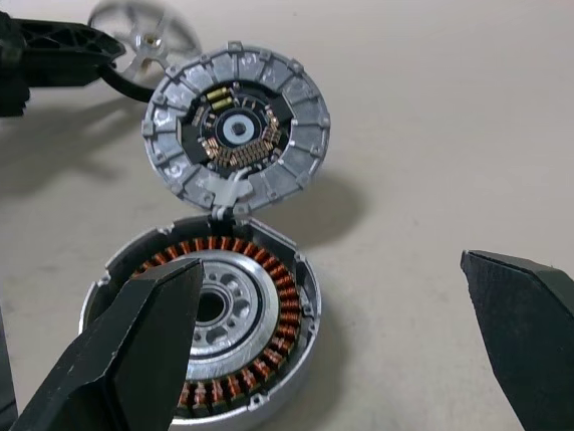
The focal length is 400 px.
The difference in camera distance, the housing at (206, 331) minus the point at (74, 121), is -13.2 cm.
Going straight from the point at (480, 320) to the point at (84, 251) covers 19.1 cm.
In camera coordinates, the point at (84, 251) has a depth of 20.8 cm.
